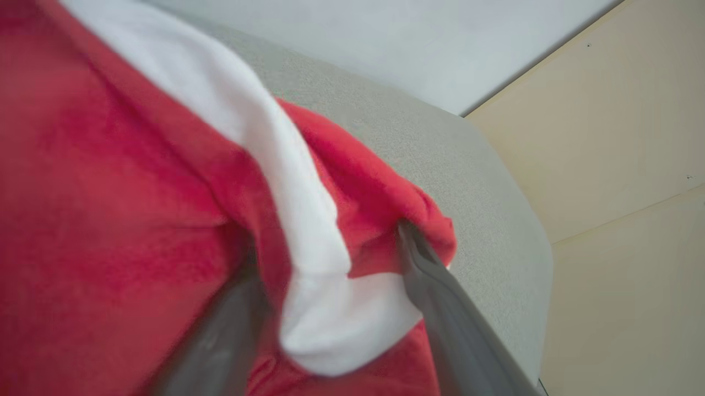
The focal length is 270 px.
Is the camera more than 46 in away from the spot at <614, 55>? nope
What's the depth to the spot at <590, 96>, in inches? 22.3
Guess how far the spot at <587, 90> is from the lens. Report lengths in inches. 22.2
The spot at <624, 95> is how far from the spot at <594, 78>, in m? 0.068
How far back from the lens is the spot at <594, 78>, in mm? 548
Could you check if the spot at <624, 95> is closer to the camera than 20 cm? nope
